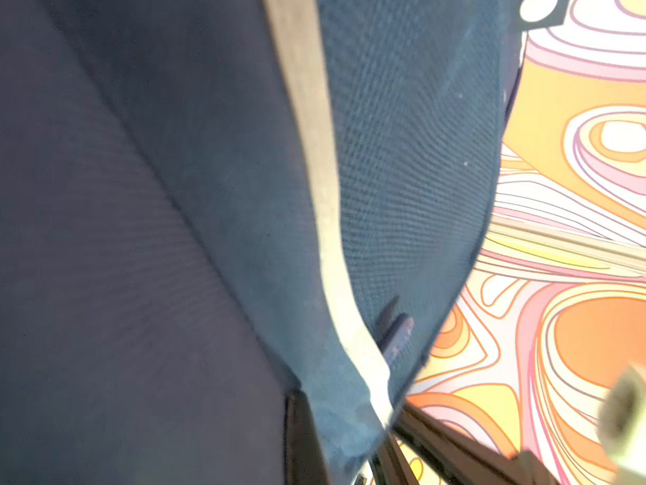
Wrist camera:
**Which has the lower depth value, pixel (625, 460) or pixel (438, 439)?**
Pixel (625, 460).

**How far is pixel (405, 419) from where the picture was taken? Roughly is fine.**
20 centimetres.

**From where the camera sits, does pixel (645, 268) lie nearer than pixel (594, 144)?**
No.

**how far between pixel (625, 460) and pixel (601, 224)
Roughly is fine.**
72 centimetres.

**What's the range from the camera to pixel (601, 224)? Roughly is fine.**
75 centimetres.

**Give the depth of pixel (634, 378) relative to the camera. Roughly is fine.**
17 centimetres.

